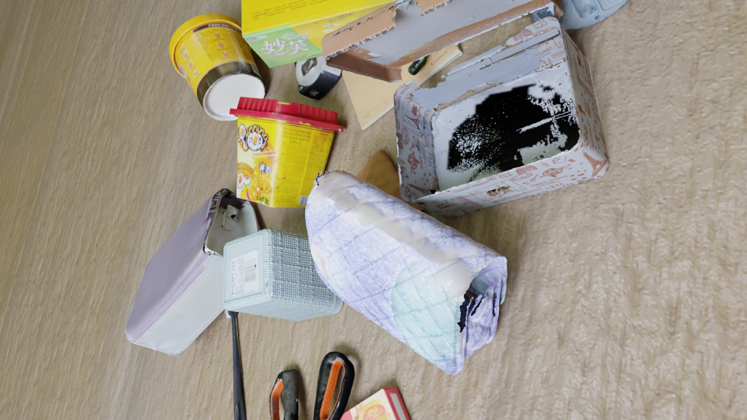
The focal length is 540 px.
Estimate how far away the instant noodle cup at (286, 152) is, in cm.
66.4
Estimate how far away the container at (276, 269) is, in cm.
61.0
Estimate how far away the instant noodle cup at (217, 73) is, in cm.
78.5
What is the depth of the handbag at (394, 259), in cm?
49.7
